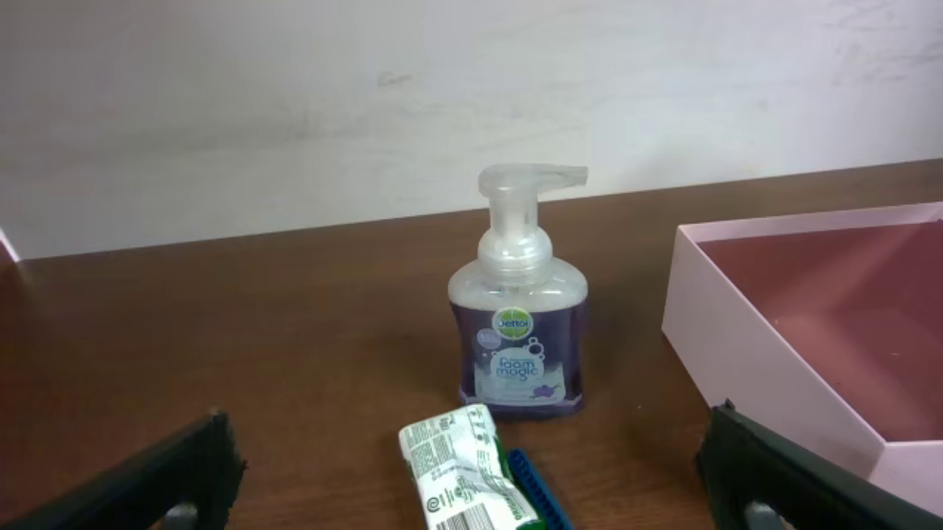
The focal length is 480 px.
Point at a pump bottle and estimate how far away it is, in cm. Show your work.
Position in the image: (519, 287)
Opposite edges: (448, 290), (587, 290)
Apparent span = 587 - 448 = 139 px
True span ~ 8.0 cm
Depth = focal length * true span / apparent span = 480 * 8.0 / 139 = 27.6 cm
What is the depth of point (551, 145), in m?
0.600
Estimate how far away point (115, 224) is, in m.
0.605
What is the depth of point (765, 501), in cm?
7.5
